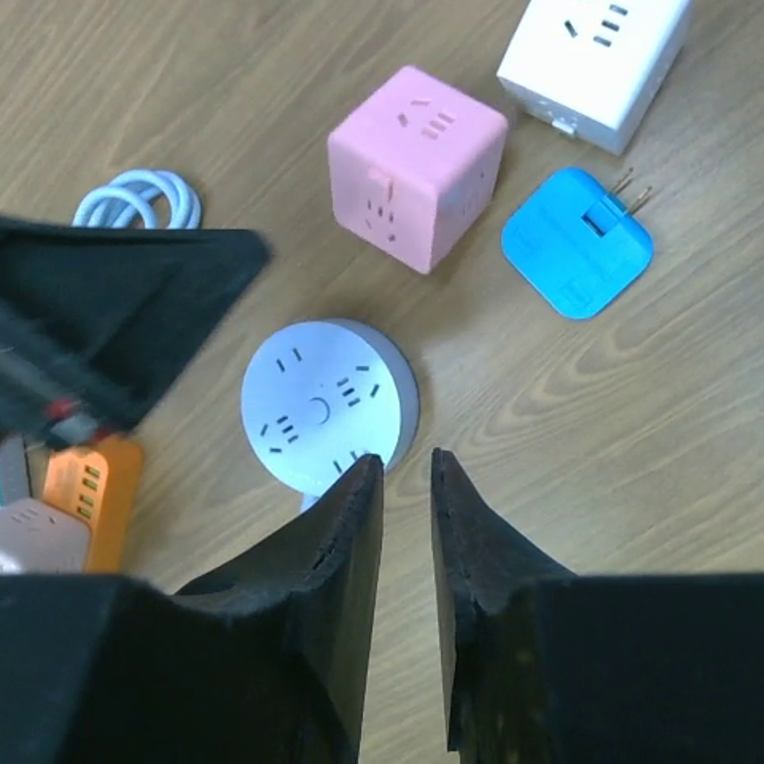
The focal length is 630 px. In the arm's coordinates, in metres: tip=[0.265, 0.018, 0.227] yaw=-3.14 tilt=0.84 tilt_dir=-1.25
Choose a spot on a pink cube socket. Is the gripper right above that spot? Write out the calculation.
Pink cube socket: at (417, 164)
Where the gripper would land: (544, 389)
Offset right in the picture ~ -0.038 m
Offset up in the picture ~ 0.100 m
Picture right, in the arm's axes = (cos(yaw), sin(yaw)) = (cos(-3.14), sin(-3.14)) = (-1.000, -0.002)
Picture up, in the arm's axes = (-sin(yaw), cos(yaw)) = (0.002, -1.000)
Move = offset right * picture right + offset up * picture up = -0.038 * (-1.000, -0.002) + 0.100 * (0.002, -1.000) = (0.038, -0.100) m
Target = tip + move = (0.265, 0.018) + (0.038, -0.100) = (0.303, -0.082) m
Distance to move = sqrt(0.038**2 + (-0.100)**2) = 0.107 m
Lined up (within 0.02 m)? 0.107 >= 0.02, so no
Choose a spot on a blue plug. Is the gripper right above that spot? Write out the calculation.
Blue plug: at (576, 255)
Where the gripper would land: (544, 389)
Offset right in the picture ~ 0.019 m
Offset up in the picture ~ 0.068 m
Picture right, in the arm's axes = (cos(yaw), sin(yaw)) = (cos(-3.14), sin(-3.14)) = (-1.000, -0.002)
Picture up, in the arm's axes = (-sin(yaw), cos(yaw)) = (0.002, -1.000)
Move = offset right * picture right + offset up * picture up = 0.019 * (-1.000, -0.002) + 0.068 * (0.002, -1.000) = (-0.019, -0.068) m
Target = tip + move = (0.265, 0.018) + (-0.019, -0.068) = (0.246, -0.050) m
Distance to move = sqrt((-0.019)**2 + (-0.068)**2) = 0.071 m
Lined up (within 0.02 m)? 0.071 >= 0.02, so no
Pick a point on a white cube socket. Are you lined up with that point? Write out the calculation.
White cube socket: at (592, 58)
Where the gripper would land: (544, 389)
Offset right in the picture ~ 0.030 m
Offset up in the picture ~ 0.142 m
Picture right, in the arm's axes = (cos(yaw), sin(yaw)) = (cos(-3.14), sin(-3.14)) = (-1.000, -0.002)
Picture up, in the arm's axes = (-sin(yaw), cos(yaw)) = (0.002, -1.000)
Move = offset right * picture right + offset up * picture up = 0.030 * (-1.000, -0.002) + 0.142 * (0.002, -1.000) = (-0.030, -0.142) m
Target = tip + move = (0.265, 0.018) + (-0.030, -0.142) = (0.235, -0.124) m
Distance to move = sqrt((-0.030)**2 + (-0.142)**2) = 0.145 m
Lined up (within 0.02 m)? 0.145 >= 0.02, so no
